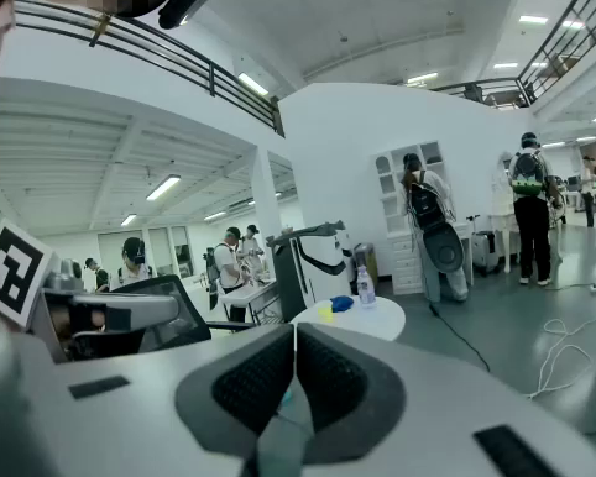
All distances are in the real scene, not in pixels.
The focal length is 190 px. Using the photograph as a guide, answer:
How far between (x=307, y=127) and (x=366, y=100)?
3.563 ft

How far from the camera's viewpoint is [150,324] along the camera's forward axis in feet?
0.436

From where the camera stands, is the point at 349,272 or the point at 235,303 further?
the point at 349,272

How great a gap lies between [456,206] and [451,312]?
58.31 inches

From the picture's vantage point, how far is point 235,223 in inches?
234.40

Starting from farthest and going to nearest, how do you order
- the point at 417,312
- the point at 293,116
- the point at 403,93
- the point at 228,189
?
1. the point at 228,189
2. the point at 293,116
3. the point at 403,93
4. the point at 417,312

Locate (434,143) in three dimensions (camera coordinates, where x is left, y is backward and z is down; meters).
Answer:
(-1.848, -1.997, -1.259)

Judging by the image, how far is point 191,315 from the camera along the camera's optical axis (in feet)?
2.958

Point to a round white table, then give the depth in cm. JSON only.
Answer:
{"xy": [385, 315], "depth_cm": 67.4}

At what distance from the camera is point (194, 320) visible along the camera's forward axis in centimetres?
89.7

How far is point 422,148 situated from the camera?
2.094 meters

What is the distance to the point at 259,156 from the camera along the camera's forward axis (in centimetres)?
235.2

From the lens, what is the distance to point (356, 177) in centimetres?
266.0

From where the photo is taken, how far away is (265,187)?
92.55 inches

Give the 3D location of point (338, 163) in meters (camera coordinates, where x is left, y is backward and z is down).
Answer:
(-0.636, -2.761, -1.177)

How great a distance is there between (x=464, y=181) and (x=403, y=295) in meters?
1.771

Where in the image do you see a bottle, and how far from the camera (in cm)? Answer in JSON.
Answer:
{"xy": [364, 284], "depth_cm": 74.7}

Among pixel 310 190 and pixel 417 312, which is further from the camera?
pixel 310 190

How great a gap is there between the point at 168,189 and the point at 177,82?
2.701m

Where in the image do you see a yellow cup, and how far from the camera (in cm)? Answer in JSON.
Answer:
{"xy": [324, 310], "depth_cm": 75.6}
